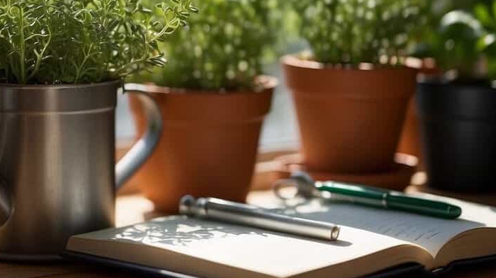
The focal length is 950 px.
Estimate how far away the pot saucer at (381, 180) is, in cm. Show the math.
Edge pixels: (279, 159), (416, 173)
Real span across the line of sight ≈ 18.0 cm
Apparent span = √((416 − 279)² + (173 − 159)²) = 138 px
Distance = focal length × real span / apparent span = 950 × 18.0 / 138 = 123.9 cm
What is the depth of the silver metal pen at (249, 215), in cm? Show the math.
Edge pixels: (178, 203), (339, 232)
Real span across the line of sight ≈ 16.3 cm
Apparent span = √((339 − 178)² + (232 − 203)²) = 164 px
Distance = focal length × real span / apparent span = 950 × 16.3 / 164 = 94.4 cm
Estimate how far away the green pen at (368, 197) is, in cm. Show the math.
Edge pixels: (275, 186), (462, 209)
Real span across the line of sight ≈ 20.5 cm
Apparent span = √((462 − 275)² + (209 − 186)²) = 188 px
Distance = focal length × real span / apparent span = 950 × 20.5 / 188 = 103.6 cm
